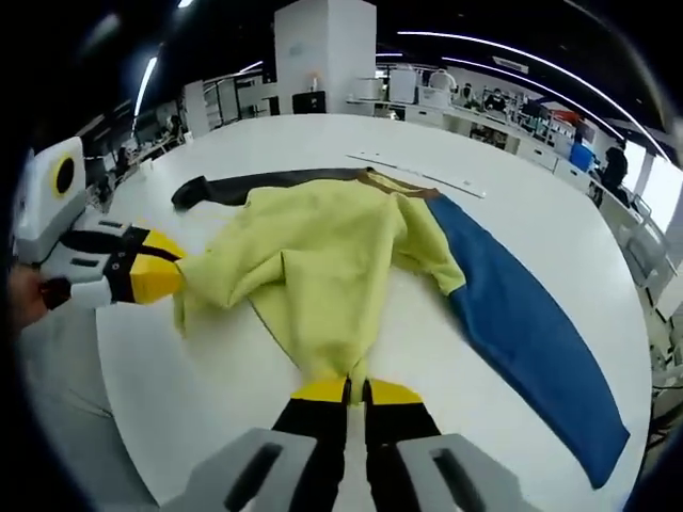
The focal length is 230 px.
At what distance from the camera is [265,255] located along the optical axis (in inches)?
7.42

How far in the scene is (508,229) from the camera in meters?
0.26

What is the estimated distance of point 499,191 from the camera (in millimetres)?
349

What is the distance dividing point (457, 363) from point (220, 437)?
0.18 meters

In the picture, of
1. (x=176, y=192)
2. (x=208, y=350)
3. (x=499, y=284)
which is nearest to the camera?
(x=208, y=350)

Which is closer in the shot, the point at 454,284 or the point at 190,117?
the point at 454,284

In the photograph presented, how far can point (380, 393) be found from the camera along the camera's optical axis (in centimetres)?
9.3

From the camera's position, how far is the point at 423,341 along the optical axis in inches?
6.33

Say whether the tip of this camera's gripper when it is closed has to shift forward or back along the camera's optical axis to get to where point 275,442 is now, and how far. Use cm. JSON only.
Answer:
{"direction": "back", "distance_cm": 7.6}

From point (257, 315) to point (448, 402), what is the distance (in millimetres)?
166

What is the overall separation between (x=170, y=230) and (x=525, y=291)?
507mm

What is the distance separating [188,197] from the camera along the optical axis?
0.32m

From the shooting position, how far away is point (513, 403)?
4.59 inches

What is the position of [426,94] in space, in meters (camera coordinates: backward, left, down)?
(-1.606, -0.724, -1.762)

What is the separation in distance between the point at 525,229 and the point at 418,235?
8.42 inches

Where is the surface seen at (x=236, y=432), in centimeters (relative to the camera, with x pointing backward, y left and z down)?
(-11.4, 8.2, 11.2)

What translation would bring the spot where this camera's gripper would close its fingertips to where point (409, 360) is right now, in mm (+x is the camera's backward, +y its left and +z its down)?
(-24, -30, 8)

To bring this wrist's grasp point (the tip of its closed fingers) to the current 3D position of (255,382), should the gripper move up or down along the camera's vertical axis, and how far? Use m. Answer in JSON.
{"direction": "down", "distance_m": 0.025}

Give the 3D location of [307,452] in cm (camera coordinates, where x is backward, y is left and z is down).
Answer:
(-4.9, 1.3, 5.2)

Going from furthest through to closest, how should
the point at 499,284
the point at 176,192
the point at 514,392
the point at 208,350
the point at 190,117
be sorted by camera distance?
1. the point at 190,117
2. the point at 176,192
3. the point at 499,284
4. the point at 208,350
5. the point at 514,392

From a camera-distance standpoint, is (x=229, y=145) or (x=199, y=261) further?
(x=229, y=145)

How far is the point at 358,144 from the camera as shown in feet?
1.65

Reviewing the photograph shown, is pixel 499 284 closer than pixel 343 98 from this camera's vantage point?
Yes

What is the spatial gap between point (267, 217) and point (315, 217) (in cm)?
5.2

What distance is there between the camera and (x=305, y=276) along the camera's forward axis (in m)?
0.17

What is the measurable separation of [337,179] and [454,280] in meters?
0.25

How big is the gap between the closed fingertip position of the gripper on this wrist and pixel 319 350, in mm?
33
